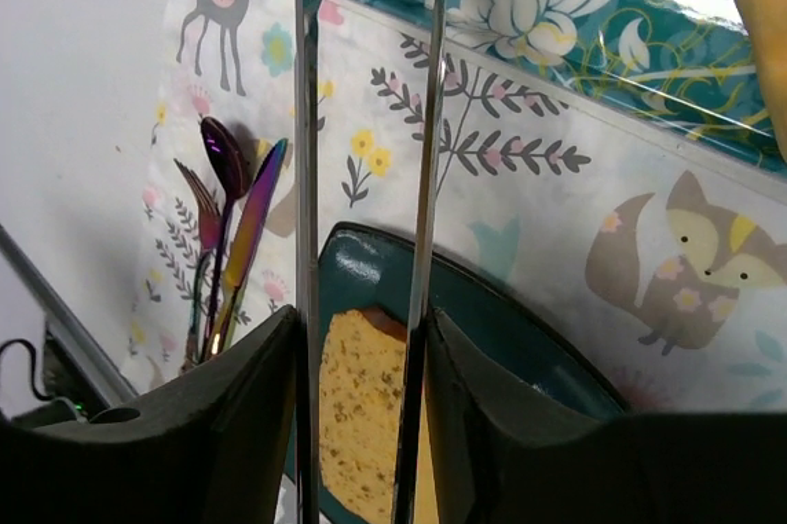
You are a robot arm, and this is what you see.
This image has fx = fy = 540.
For alignment with the teal floral tray at pixel (612,8), is a rightward move of the end effector required?
Yes.
how much further does the gripper need to advance to be level with the teal floral tray at pixel (612,8)
105 millimeters.
Quick sanity check: is the dark teal square plate at pixel (365,264) closer than 50 millimeters to the end effector tips?
No.
